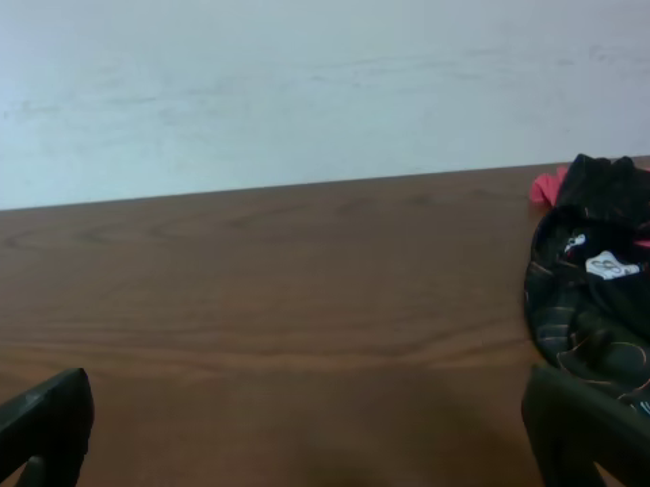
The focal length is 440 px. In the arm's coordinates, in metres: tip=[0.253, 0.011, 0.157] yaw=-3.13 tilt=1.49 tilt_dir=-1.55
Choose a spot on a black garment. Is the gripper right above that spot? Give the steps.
Black garment: at (637, 338)
Going straight down, the gripper lands: below the picture
Gap right in the picture ≈ 0.195 m
Gap up in the picture ≈ 0.150 m
Picture right, in the arm's axes = (cos(yaw), sin(yaw)) = (cos(-3.13), sin(-3.13)) = (-1.000, -0.012)
Picture up, in the arm's axes = (-sin(yaw), cos(yaw)) = (0.012, -1.000)
Move = gap right × picture right + gap up × picture up = 0.195 × (-1.000, -0.012) + 0.150 × (0.012, -1.000) = (-0.193, -0.152) m
Target = tip + move = (0.253, 0.011) + (-0.193, -0.152) = (0.060, -0.141) m
Length of the move = √((-0.193)² + (-0.152)²) = 0.246 m
Lined up (within 0.02 m)? 0.246 ≥ 0.02, so no
